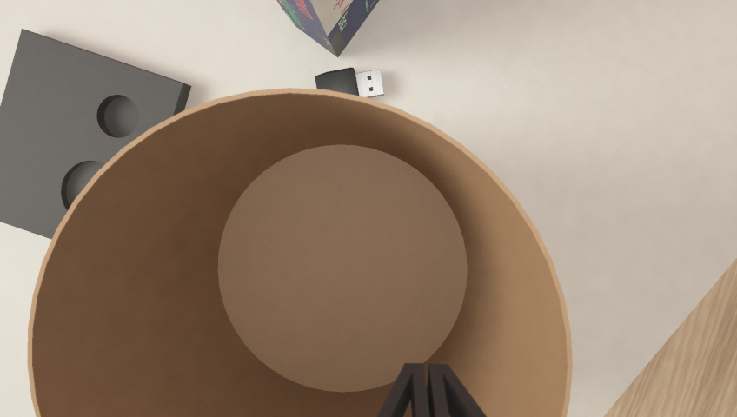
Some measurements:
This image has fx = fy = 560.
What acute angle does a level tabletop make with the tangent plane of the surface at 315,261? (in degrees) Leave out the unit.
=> 0
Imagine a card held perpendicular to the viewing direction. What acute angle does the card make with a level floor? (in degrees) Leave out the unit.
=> 5
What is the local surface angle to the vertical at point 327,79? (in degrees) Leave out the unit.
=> 87
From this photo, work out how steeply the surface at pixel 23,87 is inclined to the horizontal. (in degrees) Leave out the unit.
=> 0
